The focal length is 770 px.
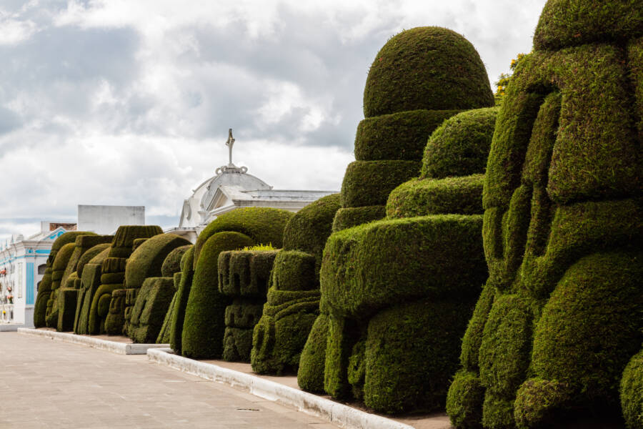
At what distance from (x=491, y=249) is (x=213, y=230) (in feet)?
34.5

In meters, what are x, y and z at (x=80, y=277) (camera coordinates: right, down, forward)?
(-8.90, 2.33, 28.47)

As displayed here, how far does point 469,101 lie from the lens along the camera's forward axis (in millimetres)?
11141

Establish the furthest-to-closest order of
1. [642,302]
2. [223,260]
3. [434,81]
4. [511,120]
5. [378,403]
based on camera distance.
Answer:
1. [223,260]
2. [434,81]
3. [378,403]
4. [511,120]
5. [642,302]

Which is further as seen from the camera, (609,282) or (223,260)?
(223,260)

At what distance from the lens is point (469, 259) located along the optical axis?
846 centimetres

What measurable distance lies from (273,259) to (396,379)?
21.4 ft

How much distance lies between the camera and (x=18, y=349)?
23.8 m

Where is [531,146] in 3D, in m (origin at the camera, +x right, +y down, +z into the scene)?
(1.93, -0.62, 7.06)

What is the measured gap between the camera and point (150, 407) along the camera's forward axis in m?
10.8

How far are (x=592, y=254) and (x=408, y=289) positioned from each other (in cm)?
245

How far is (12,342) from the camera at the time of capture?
91.2ft

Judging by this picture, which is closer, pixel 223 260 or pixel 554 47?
pixel 554 47

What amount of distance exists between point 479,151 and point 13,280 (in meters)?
49.0

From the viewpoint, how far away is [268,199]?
33.7m

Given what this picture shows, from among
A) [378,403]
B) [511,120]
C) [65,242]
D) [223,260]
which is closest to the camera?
[511,120]

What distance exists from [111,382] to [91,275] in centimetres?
1273

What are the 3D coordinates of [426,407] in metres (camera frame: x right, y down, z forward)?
(1.17, 2.15, 8.56)

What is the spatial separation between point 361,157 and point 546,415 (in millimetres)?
5645

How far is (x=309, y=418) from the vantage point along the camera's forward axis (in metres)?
9.89

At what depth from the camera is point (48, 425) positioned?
937 cm

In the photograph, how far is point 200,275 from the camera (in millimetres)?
16328

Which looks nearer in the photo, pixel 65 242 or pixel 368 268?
pixel 368 268
